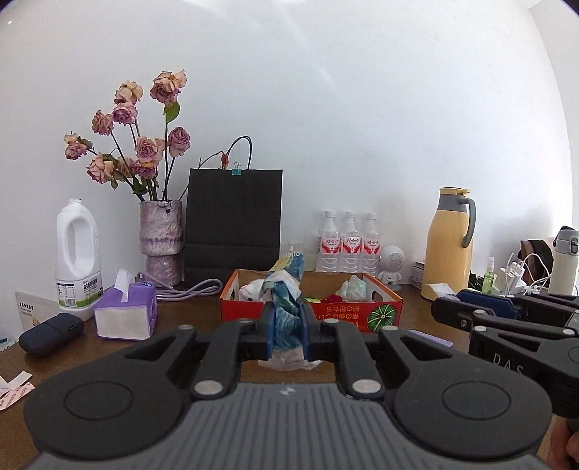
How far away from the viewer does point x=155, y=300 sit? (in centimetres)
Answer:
It's about 48.1 centimetres away.
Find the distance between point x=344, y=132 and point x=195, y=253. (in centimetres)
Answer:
Close to 55.9 centimetres.
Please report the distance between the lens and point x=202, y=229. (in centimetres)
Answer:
Depth: 67.1 centimetres.
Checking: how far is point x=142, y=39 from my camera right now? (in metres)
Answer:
Looks like 0.672 metres.
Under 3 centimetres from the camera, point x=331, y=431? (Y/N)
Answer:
N.
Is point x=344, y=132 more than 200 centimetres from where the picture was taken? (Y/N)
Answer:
N.
